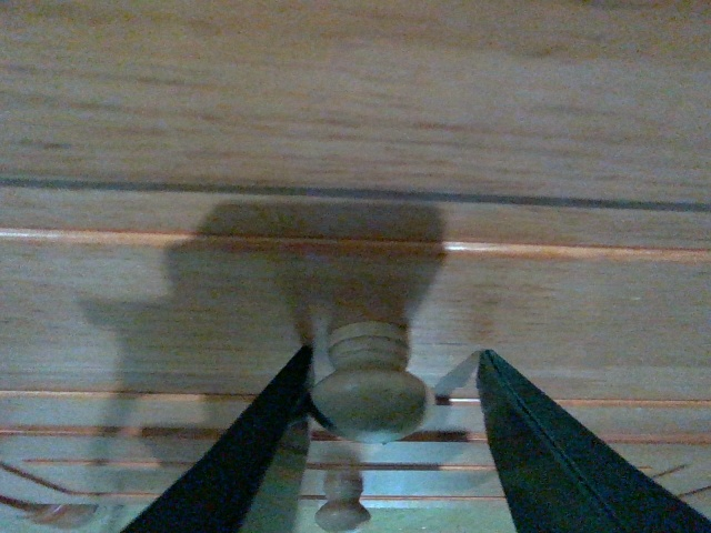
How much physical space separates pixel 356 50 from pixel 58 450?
18.2 centimetres

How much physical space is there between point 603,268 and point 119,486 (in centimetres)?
22.8

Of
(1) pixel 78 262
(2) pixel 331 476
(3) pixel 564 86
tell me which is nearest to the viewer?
(3) pixel 564 86

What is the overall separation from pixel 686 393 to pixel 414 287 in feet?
0.31

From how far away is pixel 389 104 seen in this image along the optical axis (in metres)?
0.05

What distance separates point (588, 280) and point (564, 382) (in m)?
0.05

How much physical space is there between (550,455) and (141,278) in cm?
7.3

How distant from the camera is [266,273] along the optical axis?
7.4 centimetres

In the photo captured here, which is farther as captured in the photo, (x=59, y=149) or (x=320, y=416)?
(x=320, y=416)

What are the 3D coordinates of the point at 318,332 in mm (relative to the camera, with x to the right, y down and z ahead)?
(-8, 12, 91)

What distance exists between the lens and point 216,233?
0.219 ft

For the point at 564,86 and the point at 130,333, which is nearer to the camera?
the point at 564,86

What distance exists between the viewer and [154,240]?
0.07 m

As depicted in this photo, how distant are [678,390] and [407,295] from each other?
0.292 feet

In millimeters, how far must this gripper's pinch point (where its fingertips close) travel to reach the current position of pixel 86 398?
87

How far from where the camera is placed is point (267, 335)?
0.301 feet

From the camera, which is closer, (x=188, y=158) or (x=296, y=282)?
(x=188, y=158)

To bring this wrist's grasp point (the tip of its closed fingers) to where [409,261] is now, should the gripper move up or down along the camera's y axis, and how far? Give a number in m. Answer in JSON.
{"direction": "up", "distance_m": 0.023}

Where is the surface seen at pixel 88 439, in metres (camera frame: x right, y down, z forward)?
(-0.093, 0.058, 0.152)

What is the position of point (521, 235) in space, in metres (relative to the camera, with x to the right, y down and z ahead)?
(0.026, -0.006, 0.069)

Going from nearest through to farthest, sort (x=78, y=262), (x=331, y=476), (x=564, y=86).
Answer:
(x=564, y=86), (x=78, y=262), (x=331, y=476)

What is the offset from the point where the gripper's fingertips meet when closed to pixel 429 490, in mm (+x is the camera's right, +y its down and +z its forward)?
(27, 84, 111)

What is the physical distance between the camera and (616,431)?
144 millimetres

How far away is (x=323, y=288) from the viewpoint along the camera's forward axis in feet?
0.26

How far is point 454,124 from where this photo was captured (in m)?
0.05

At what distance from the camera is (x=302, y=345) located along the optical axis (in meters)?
0.10

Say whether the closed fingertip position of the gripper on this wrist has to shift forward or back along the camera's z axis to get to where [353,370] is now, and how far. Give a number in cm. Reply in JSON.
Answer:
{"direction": "back", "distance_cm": 2.0}
